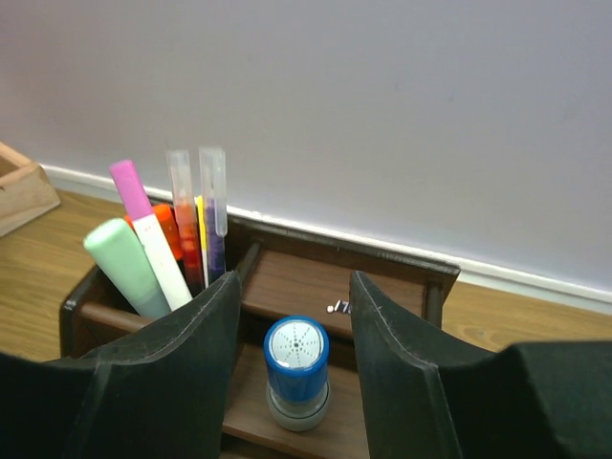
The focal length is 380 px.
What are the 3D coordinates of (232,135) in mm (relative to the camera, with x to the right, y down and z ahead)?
(-80, -102, 397)

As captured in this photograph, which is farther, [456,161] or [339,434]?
[456,161]

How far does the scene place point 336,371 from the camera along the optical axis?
0.210 metres

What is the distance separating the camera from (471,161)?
0.340m

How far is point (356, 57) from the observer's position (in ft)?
1.025

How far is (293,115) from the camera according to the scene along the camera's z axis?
36.2cm

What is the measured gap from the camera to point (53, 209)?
435 millimetres

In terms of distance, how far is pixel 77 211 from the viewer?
434 millimetres

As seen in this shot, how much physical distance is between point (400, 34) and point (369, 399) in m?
0.281

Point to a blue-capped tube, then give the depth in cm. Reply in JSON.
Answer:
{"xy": [297, 367], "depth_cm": 15.0}

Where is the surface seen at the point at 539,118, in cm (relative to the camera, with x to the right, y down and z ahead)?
(18.7, -9.2, 30.1)

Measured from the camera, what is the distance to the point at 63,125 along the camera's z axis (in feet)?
1.505

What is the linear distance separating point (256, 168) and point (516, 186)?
0.261m

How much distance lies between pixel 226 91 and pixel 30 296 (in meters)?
0.268

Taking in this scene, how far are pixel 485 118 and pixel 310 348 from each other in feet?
0.851

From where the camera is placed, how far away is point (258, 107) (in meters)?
0.367

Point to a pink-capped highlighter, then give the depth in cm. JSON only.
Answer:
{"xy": [144, 230], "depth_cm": 19.6}

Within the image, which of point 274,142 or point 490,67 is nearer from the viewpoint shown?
point 490,67

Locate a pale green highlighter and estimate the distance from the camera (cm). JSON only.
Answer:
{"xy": [125, 269], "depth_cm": 19.5}

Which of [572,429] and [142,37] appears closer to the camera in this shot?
[572,429]
